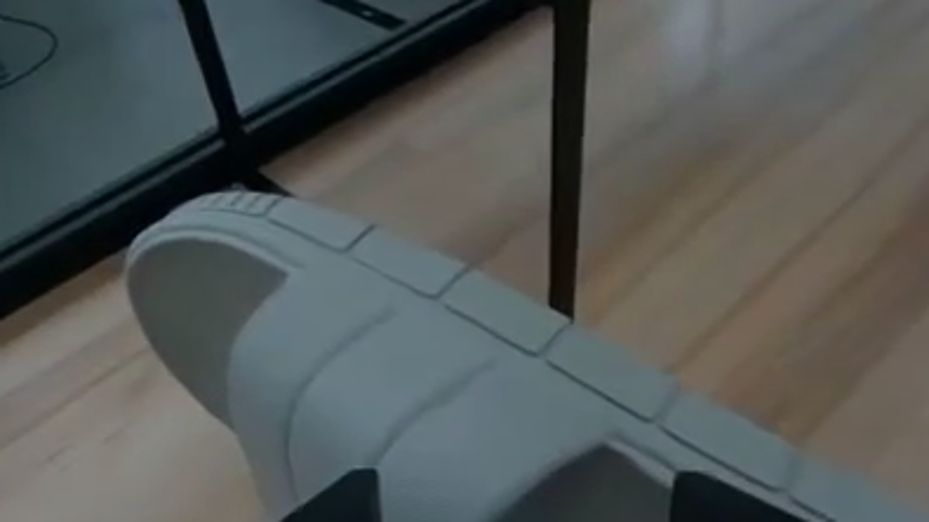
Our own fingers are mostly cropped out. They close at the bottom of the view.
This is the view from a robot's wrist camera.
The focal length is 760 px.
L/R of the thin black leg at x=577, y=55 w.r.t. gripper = right
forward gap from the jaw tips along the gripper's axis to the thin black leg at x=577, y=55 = 9.0 cm
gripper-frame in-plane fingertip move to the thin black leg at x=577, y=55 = 1.6 cm to the right / 6.6 cm up
